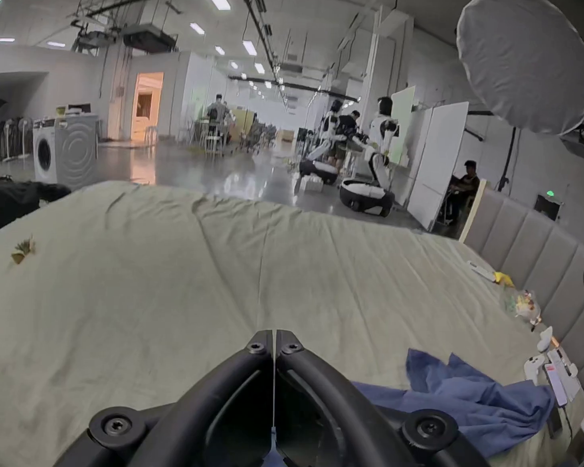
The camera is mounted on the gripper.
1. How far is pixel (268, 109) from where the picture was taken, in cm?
~642.5 centimetres
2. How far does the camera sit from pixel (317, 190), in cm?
~346.5 centimetres
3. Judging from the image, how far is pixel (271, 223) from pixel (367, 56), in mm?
~7395 millimetres
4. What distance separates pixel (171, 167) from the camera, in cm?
~349.3 centimetres
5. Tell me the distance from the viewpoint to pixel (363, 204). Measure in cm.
~282.4 centimetres
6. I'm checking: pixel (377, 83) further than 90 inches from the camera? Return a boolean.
True
